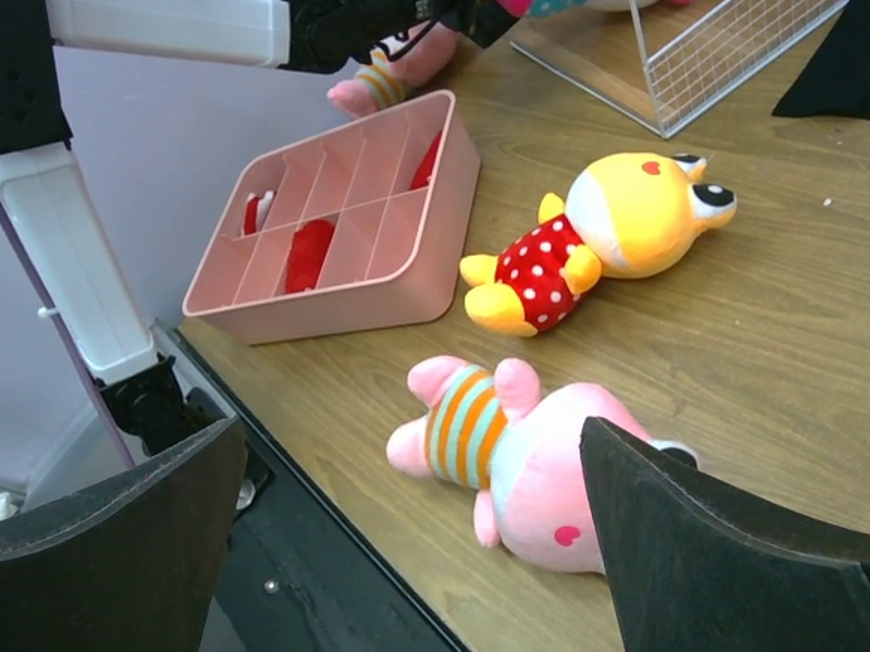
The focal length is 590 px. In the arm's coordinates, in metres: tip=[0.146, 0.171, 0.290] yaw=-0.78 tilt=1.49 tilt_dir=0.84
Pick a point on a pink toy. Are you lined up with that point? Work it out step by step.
Pink toy: at (488, 437)
Where the gripper would land if it went straight down: (650, 619)
Error right in the picture ≈ -0.067 m
Error up in the picture ≈ 0.107 m
Picture right, in the arm's axes = (cos(yaw), sin(yaw)) = (cos(-0.78), sin(-0.78)) = (0.711, -0.703)
Picture up, in the arm's axes = (-sin(yaw), cos(yaw)) = (0.703, 0.711)
Move = error right * picture right + error up * picture up = -0.067 * (0.711, -0.703) + 0.107 * (0.703, 0.711) = (0.028, 0.123) m
New position = tip + move = (0.146, 0.171) + (0.028, 0.123) = (0.174, 0.294) m
Distance to move = sqrt(0.028^2 + 0.123^2) = 0.126 m
Lined up (within 0.02 m)? 0.126 >= 0.02, so no
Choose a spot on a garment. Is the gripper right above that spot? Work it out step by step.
Garment: at (531, 262)
Where the gripper would land if it went straight down: (650, 619)
Error right in the picture ≈ -0.021 m
Error up in the picture ≈ 0.242 m
Picture right, in the arm's axes = (cos(yaw), sin(yaw)) = (cos(-0.78), sin(-0.78)) = (0.711, -0.703)
Picture up, in the arm's axes = (-sin(yaw), cos(yaw)) = (0.703, 0.711)
Move = error right * picture right + error up * picture up = -0.021 * (0.711, -0.703) + 0.242 * (0.703, 0.711) = (0.155, 0.187) m
New position = tip + move = (0.146, 0.171) + (0.155, 0.187) = (0.301, 0.358) m
Distance to move = sqrt(0.155^2 + 0.187^2) = 0.243 m
Lined up (within 0.02 m)? 0.243 >= 0.02, so no
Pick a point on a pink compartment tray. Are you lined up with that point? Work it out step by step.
Pink compartment tray: at (389, 220)
Where the gripper would land if it went straight down: (650, 619)
Error right in the picture ≈ -0.154 m
Error up in the picture ≈ 0.359 m
Picture right, in the arm's axes = (cos(yaw), sin(yaw)) = (cos(-0.78), sin(-0.78)) = (0.711, -0.703)
Picture up, in the arm's axes = (-sin(yaw), cos(yaw)) = (0.703, 0.711)
Move = error right * picture right + error up * picture up = -0.154 * (0.711, -0.703) + 0.359 * (0.703, 0.711) = (0.143, 0.364) m
New position = tip + move = (0.146, 0.171) + (0.143, 0.364) = (0.289, 0.535) m
Distance to move = sqrt(0.143^2 + 0.364^2) = 0.391 m
Lined up (within 0.02 m)? 0.391 >= 0.02, so no
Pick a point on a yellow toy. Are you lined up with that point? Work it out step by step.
Yellow toy: at (637, 208)
Where the gripper would land if it went straight down: (650, 619)
Error right in the picture ≈ 0.061 m, after correcting for the viewing angle (in raw pixels, the point is left of the landing spot)
Error up in the picture ≈ 0.241 m
Picture right, in the arm's axes = (cos(yaw), sin(yaw)) = (cos(-0.78), sin(-0.78)) = (0.711, -0.703)
Picture up, in the arm's axes = (-sin(yaw), cos(yaw)) = (0.703, 0.711)
Move = error right * picture right + error up * picture up = 0.061 * (0.711, -0.703) + 0.241 * (0.703, 0.711) = (0.213, 0.128) m
New position = tip + move = (0.146, 0.171) + (0.213, 0.128) = (0.359, 0.299) m
Distance to move = sqrt(0.213^2 + 0.128^2) = 0.249 m
Lined up (within 0.02 m)? 0.249 >= 0.02, so no
